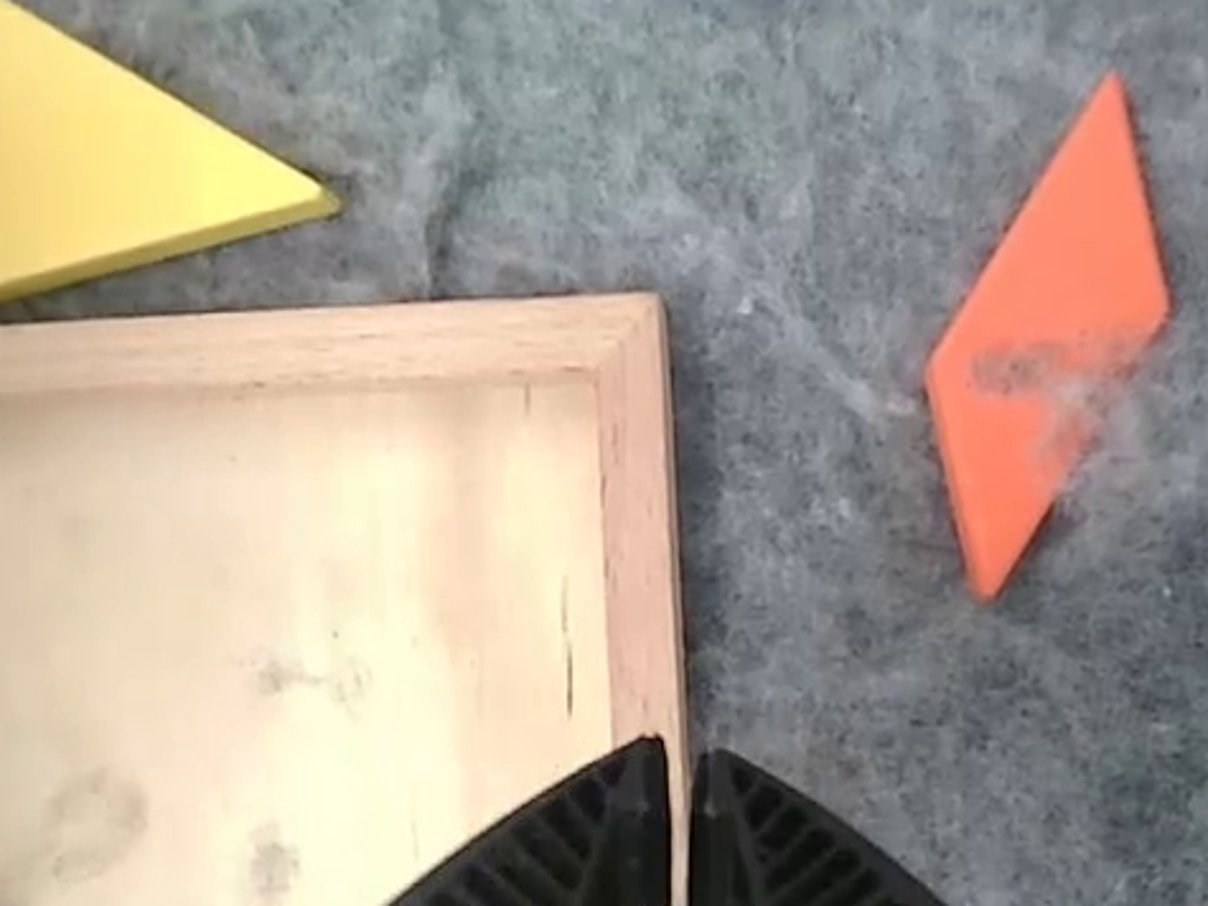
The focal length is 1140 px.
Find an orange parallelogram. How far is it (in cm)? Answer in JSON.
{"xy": [1046, 332], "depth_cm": 16.4}
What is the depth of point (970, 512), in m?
0.166
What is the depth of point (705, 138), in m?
0.170
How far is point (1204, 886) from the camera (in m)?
0.171
